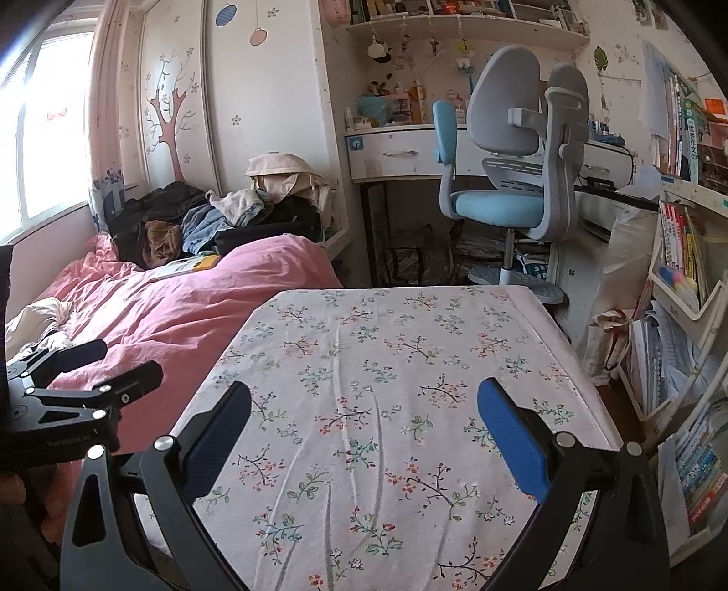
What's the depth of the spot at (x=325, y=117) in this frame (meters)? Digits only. 0.907
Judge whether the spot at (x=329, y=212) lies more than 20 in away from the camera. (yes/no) Yes
